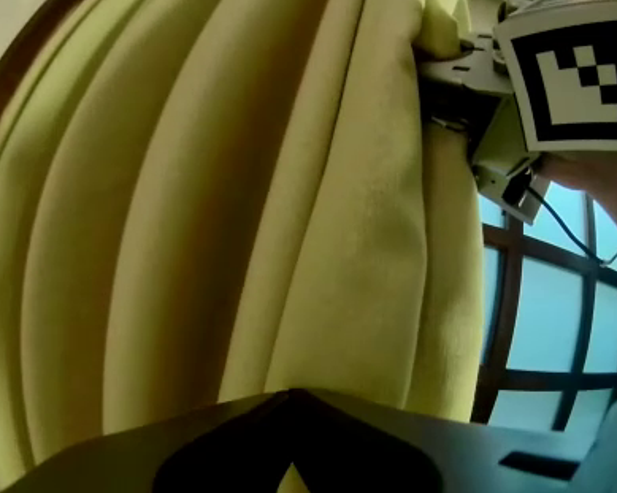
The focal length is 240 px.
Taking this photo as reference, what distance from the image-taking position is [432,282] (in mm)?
134

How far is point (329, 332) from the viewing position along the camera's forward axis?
11.0 centimetres

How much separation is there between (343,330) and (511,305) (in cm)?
45.2

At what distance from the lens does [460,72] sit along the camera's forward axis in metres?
0.121

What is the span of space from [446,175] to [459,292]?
7.5cm

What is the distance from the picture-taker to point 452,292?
13.2cm

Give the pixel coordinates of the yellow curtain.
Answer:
[264,184]

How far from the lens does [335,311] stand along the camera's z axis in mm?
112

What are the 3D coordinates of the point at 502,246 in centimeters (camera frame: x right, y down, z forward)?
(36.3, -0.6, 38.7)

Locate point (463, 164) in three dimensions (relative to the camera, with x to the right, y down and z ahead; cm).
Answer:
(10.6, -5.7, 14.7)

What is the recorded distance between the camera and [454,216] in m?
0.140

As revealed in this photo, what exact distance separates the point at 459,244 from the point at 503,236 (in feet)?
1.225

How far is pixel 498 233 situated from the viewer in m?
0.391

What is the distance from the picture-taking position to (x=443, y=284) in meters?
0.133
